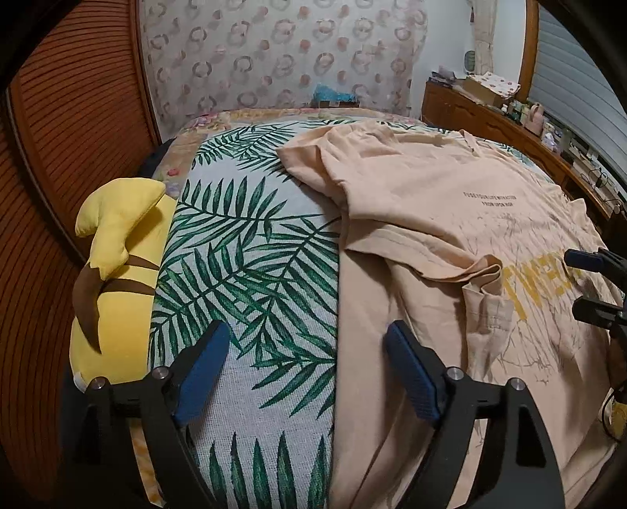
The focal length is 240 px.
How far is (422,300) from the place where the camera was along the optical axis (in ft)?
0.391

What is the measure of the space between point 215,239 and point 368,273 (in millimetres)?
101

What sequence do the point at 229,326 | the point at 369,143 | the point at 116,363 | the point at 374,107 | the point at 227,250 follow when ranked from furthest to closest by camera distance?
the point at 374,107
the point at 369,143
the point at 116,363
the point at 227,250
the point at 229,326

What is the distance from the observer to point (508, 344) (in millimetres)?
98

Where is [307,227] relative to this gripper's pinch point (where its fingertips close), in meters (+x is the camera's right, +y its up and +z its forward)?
(0.000, 0.060, 0.032)

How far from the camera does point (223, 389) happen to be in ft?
0.318

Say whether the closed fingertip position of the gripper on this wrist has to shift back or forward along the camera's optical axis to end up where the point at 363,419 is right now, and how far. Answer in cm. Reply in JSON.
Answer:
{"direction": "back", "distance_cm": 4.2}

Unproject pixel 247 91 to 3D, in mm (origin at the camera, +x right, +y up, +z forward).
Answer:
(-454, 1317, 1455)

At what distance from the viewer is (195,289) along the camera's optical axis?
130 millimetres

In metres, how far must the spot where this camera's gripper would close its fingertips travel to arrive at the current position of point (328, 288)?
0.025

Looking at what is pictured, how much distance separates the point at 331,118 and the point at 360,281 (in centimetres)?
116.9

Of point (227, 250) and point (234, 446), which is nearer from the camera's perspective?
point (234, 446)

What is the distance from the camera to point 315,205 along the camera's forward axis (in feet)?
0.580

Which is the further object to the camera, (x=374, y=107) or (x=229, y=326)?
(x=374, y=107)

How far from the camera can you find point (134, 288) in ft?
0.736

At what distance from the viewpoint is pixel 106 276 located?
20.4 centimetres

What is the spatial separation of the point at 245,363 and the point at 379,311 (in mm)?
73

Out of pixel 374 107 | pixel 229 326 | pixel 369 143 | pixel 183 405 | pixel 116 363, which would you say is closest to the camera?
pixel 183 405

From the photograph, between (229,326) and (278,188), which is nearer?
(229,326)

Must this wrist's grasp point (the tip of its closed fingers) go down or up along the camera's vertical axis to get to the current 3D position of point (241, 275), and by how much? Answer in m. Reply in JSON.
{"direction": "up", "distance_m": 0.028}

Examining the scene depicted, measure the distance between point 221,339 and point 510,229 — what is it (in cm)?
25.0

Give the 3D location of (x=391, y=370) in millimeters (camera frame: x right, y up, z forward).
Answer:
(39, -50, 102)

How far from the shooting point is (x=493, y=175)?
232 millimetres

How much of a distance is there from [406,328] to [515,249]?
153 mm

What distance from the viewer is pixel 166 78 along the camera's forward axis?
3.905 feet

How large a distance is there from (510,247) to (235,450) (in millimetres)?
239

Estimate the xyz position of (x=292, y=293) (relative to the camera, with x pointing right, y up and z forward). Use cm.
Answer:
(-0.8, -1.5, 13.1)
